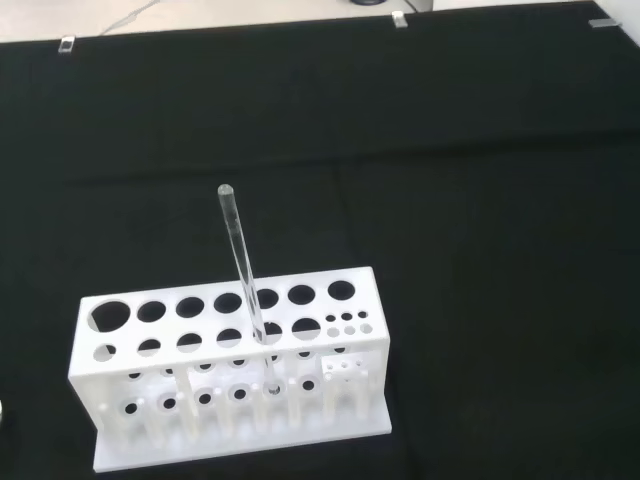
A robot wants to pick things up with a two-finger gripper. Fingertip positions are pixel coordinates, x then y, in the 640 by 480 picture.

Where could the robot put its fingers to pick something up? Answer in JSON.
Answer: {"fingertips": [[198, 207], [279, 235]]}

